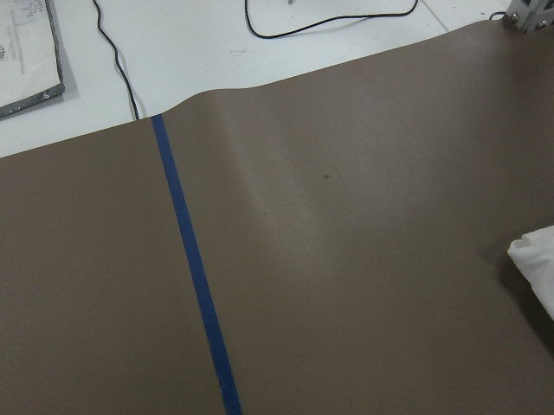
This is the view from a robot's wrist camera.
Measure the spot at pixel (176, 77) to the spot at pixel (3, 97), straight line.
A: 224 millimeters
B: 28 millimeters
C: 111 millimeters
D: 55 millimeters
A
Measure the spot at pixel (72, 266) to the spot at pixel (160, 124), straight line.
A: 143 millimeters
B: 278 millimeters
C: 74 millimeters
A
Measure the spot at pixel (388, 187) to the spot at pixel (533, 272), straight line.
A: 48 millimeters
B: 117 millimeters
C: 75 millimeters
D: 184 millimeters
B
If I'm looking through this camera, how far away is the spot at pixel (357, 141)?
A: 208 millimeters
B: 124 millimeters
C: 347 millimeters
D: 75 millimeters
C
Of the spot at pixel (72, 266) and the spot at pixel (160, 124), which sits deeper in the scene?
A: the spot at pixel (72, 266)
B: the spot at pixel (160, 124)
B
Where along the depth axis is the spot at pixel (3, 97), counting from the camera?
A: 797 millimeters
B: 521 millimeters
B
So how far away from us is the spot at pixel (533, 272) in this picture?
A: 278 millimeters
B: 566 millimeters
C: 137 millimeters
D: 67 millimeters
A
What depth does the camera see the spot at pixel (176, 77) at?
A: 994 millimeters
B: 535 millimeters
B
